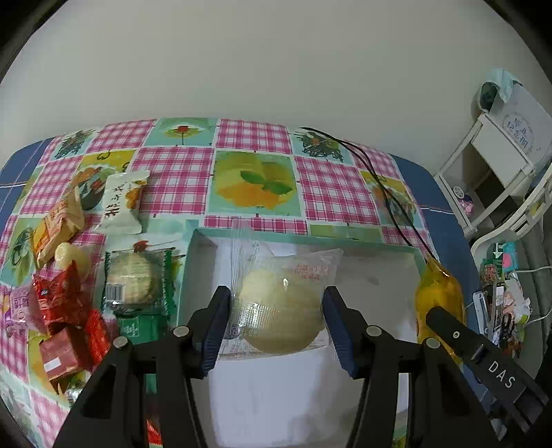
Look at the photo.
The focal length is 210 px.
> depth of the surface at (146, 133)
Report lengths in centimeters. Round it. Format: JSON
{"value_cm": 28}
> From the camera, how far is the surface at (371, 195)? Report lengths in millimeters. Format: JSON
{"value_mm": 320}
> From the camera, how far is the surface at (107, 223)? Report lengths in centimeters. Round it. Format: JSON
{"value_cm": 18}
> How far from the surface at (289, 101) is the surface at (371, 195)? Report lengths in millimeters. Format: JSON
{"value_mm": 224}
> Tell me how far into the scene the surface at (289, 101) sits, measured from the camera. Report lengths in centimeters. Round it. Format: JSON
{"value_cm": 33}
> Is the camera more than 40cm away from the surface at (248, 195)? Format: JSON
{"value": false}
